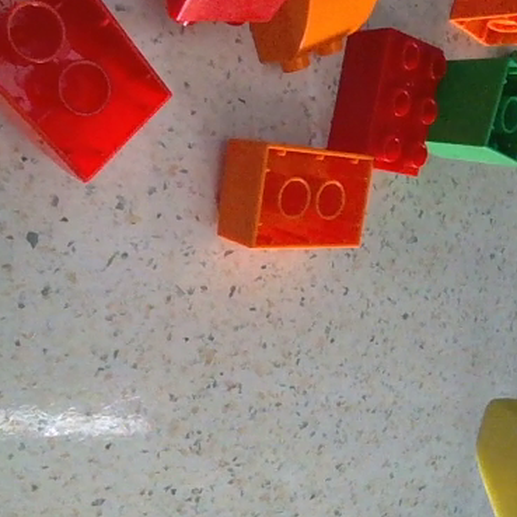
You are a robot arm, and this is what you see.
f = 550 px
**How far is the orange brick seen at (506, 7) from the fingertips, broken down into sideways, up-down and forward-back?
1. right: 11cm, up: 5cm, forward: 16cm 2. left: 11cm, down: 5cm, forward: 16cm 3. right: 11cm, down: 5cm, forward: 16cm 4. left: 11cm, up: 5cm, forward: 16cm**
1. right: 11cm, up: 5cm, forward: 16cm

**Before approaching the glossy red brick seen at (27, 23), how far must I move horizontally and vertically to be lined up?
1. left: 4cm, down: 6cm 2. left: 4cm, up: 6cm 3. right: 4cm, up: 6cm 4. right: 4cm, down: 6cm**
2. left: 4cm, up: 6cm

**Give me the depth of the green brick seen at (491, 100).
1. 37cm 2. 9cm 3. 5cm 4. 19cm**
4. 19cm

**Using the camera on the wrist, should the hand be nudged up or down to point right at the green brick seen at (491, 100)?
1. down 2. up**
2. up

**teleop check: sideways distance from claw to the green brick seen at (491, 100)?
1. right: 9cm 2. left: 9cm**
1. right: 9cm

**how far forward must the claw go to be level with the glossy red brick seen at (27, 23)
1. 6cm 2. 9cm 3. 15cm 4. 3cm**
1. 6cm

